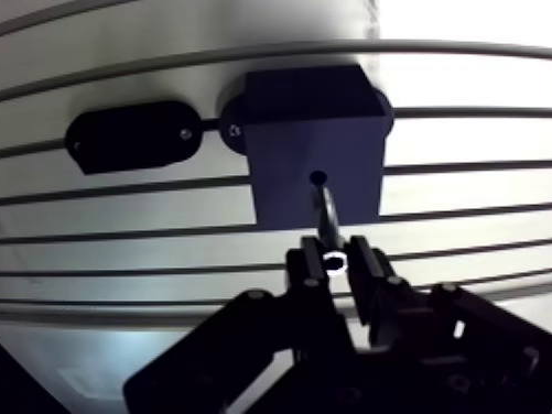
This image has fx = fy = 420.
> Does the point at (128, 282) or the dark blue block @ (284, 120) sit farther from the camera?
The point at (128, 282)
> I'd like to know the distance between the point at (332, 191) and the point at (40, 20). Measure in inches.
Roughly 8.7 in
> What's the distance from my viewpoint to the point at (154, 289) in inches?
Roughly 15.9 in
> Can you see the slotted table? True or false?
True
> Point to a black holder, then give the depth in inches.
(130, 135), 10.8 in
